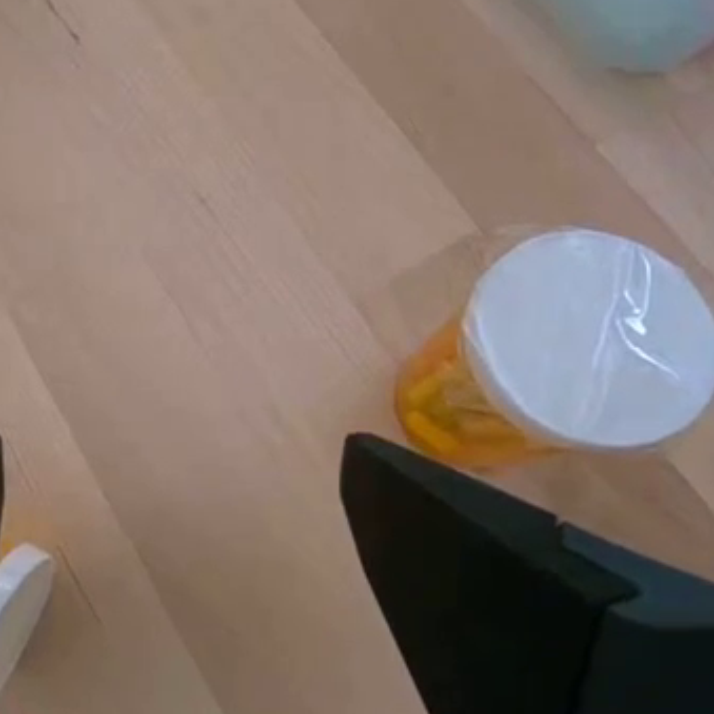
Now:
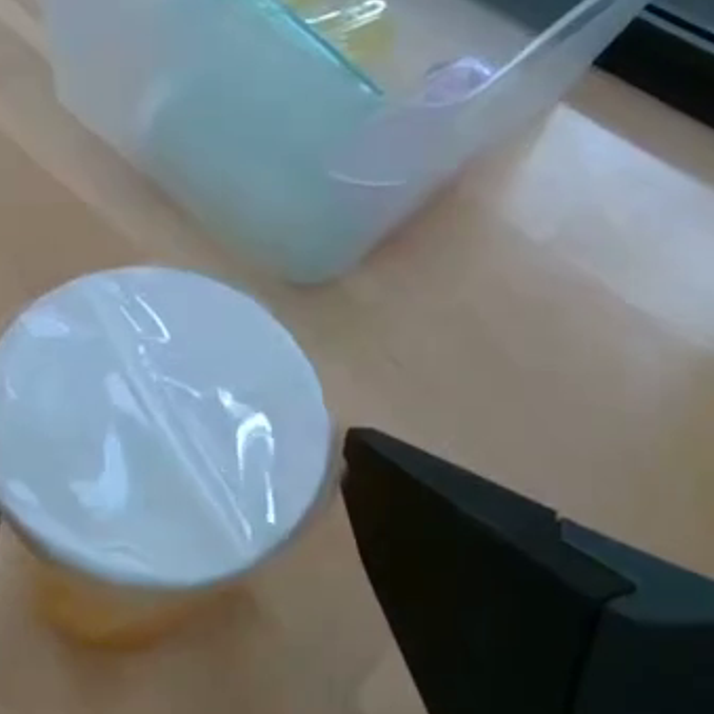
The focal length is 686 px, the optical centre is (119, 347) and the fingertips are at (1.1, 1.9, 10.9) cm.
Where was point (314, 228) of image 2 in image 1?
[662, 23]
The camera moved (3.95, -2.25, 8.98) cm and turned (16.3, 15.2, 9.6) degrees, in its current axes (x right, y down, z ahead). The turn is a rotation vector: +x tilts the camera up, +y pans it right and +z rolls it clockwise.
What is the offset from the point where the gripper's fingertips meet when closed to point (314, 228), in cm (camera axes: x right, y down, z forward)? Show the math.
Same point in image 1: (662, 23)
Lens distortion: small, but there's too little parallax to triangulate reliably
Estimated depth ≈ 16.6 cm
Right of the camera = (x - centre x) * depth / focal length = (314 - 119) * 16.6 / 686 = 4.7 cm
Down from the camera = (y - centre y) * depth / focal length = (228 - 347) * 16.6 / 686 = -2.9 cm
From the fingertips = (right, down, depth) - fingertips = (4.7, -2.9, 16.6) - (1.1, 1.9, 10.9) = (3.6, -4.8, 5.7) cm
Between the fingers? no
